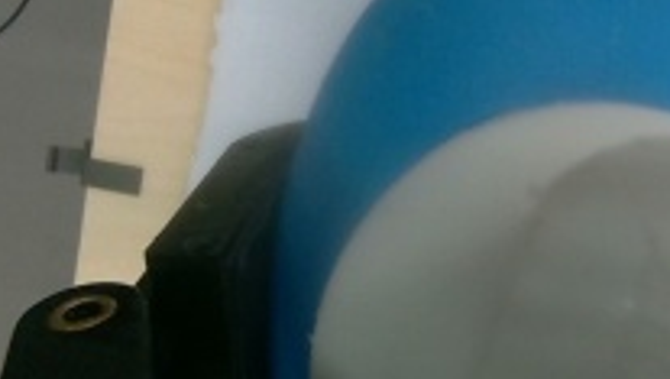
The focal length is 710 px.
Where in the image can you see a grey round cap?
(597, 306)

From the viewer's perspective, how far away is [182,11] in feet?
1.688

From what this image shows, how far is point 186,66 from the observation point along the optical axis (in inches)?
20.47

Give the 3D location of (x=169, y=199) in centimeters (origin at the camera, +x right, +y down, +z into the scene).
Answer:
(-11.7, 0.6, 53.6)

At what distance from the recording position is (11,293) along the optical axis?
4.240 ft

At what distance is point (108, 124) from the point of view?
21.12 inches

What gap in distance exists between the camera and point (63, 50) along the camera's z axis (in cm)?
121.5

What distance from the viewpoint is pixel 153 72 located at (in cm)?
52.5

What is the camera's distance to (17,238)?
1.277 metres

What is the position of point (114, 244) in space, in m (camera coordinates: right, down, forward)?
(-0.158, 0.039, 0.549)

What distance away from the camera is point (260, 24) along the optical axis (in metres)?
0.497
